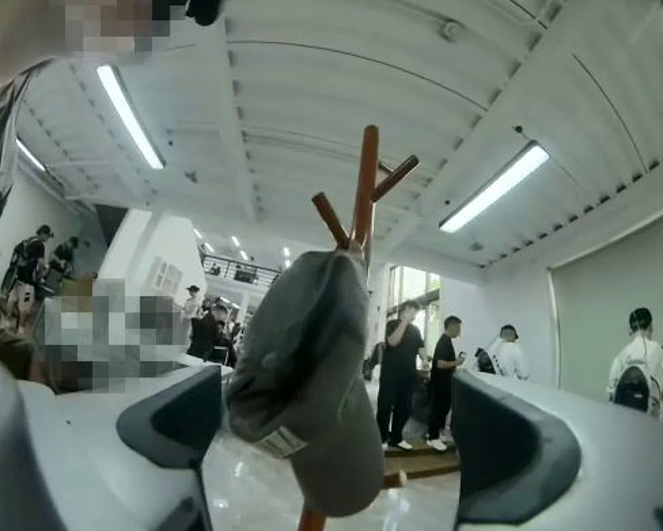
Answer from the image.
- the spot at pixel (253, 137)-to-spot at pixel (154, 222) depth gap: 0.8 metres
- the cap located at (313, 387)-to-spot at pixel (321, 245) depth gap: 2.7 metres
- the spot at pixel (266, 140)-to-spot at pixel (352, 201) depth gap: 0.6 metres
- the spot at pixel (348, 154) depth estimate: 1.7 metres
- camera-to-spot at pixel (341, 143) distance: 1.7 metres
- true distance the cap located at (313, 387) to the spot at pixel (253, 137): 2.1 metres
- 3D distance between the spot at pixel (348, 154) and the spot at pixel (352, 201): 0.7 metres
